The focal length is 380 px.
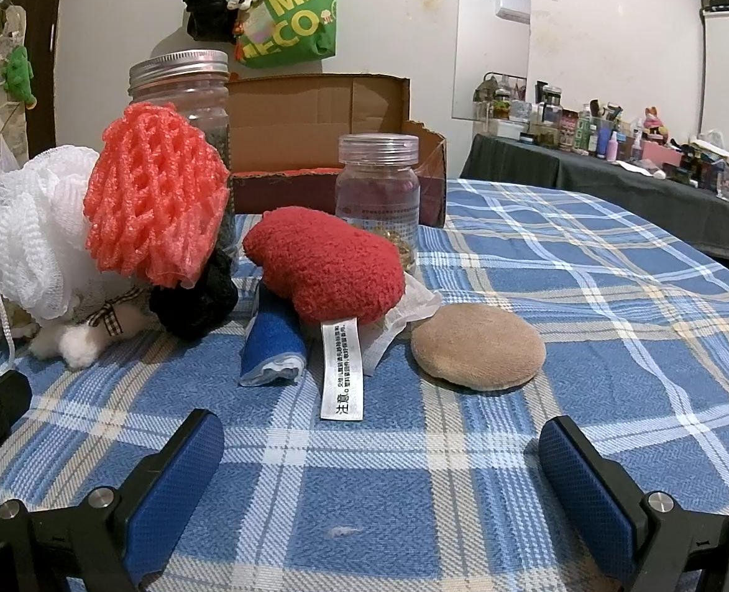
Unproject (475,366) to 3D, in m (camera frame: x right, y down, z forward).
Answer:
(0.039, 0.025, 0.129)

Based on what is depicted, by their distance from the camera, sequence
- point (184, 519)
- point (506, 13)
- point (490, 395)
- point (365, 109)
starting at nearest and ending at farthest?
point (184, 519) → point (490, 395) → point (365, 109) → point (506, 13)

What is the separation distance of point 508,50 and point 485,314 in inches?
58.27

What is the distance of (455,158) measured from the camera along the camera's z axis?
1384mm

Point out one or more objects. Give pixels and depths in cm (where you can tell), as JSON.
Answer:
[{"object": "dark cluttered side table", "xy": [632, 180], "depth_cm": 74.5}, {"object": "open cardboard box", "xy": [321, 112], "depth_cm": 48.6}, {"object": "red fuzzy plush", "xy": [327, 267], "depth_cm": 13.0}, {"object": "rolled blue cloth", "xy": [271, 348], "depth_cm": 13.1}, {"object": "red foam net", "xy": [156, 205]}]

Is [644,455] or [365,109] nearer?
[644,455]

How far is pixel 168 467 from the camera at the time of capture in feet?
0.240

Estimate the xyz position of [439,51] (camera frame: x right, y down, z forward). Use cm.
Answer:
(26.5, -90.5, 119.2)

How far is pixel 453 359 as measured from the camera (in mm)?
133

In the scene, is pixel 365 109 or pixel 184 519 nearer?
pixel 184 519

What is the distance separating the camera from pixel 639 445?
0.098 metres

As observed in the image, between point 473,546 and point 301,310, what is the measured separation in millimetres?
93

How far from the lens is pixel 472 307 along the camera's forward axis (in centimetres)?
16.0

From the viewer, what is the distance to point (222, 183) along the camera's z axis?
0.455 feet

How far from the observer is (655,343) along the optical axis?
15.0 centimetres

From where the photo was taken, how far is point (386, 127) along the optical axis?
497 mm

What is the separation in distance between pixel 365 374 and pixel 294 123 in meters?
0.456

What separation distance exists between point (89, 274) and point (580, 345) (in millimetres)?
216
